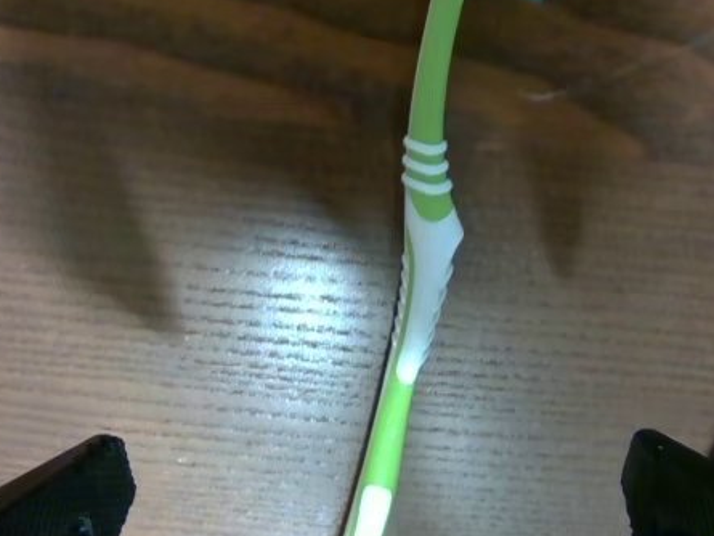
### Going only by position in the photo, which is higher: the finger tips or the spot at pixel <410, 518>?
the finger tips

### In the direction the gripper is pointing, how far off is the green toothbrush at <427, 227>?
approx. 0.9 inches

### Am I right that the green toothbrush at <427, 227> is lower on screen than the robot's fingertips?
no

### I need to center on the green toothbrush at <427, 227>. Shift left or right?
right

